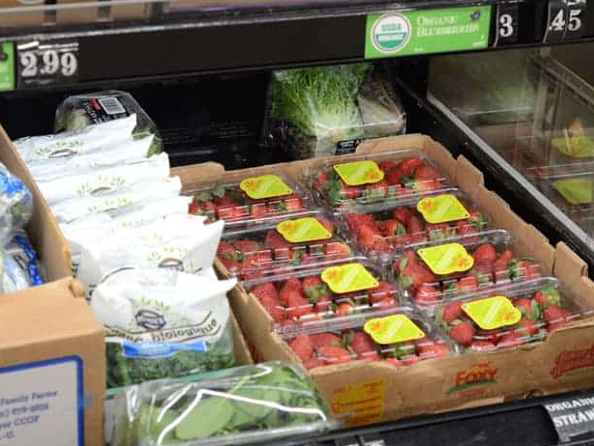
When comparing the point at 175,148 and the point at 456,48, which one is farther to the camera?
the point at 175,148

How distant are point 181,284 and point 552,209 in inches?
34.2

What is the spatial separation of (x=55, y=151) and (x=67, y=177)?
0.11 meters

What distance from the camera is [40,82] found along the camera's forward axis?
1559mm

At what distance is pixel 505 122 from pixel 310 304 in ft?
2.22

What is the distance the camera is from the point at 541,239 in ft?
7.57

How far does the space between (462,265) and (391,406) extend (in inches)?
14.8

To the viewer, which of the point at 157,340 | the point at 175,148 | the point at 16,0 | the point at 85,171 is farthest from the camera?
the point at 175,148

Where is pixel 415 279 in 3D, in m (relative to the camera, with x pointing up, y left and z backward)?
(-0.11, -0.23, -2.21)

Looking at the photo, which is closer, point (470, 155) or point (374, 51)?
point (374, 51)

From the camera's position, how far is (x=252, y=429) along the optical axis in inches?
67.7

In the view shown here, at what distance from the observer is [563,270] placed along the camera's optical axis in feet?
7.39

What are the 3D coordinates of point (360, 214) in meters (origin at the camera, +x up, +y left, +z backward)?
(0.02, -0.13, -2.44)

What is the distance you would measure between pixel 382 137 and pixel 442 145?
5.4 inches

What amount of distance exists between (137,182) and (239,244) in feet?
0.83

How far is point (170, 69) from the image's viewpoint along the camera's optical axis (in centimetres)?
161

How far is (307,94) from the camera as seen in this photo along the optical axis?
266 centimetres

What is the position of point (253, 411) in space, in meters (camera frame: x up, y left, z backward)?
(-0.28, 0.07, -1.73)

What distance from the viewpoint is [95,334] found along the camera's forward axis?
1.62 metres

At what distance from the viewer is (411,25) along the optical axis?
1714 mm

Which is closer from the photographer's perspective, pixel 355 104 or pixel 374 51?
pixel 374 51

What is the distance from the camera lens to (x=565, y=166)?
238cm

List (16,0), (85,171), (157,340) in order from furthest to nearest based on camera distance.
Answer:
(85,171)
(157,340)
(16,0)
